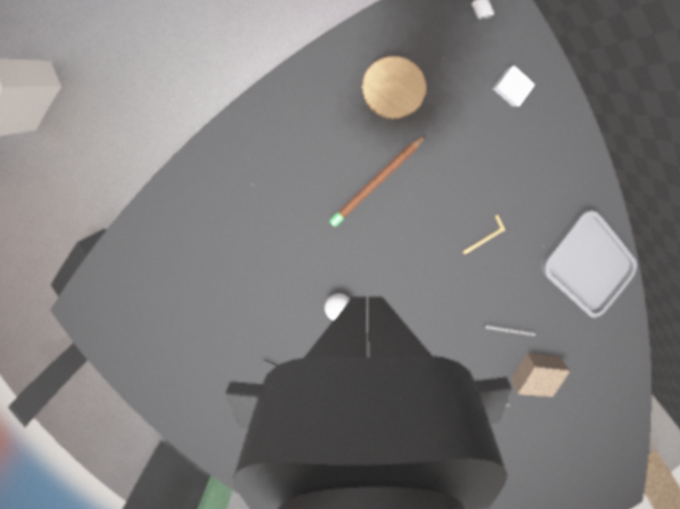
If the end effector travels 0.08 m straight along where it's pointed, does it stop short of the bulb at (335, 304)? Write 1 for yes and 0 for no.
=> 1
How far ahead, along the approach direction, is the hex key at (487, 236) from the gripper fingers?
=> 0.219 m
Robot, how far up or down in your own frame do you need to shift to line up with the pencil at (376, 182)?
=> 0.010 m up
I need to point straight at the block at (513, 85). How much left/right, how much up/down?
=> 0.154 m right, 0.120 m up
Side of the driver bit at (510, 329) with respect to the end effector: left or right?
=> right
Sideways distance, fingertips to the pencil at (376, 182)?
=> 0.012 m right
